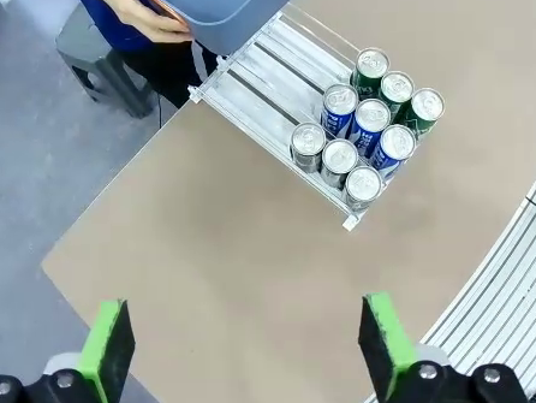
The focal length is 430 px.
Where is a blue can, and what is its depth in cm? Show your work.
Pixel: (339, 100)
Opposite edges: (323, 108), (353, 112)
Apparent size = sqrt((353 - 323)^2 + (112 - 108)^2) = 30 px
Physical size ≈ 4.4 cm
Depth = focal length * physical size / apparent size = 430 * 4.4 / 30 = 63.1 cm
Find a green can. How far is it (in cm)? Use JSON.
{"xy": [371, 65], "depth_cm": 62.1}
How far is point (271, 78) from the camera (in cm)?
78.0
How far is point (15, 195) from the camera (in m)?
1.752
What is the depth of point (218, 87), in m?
0.790
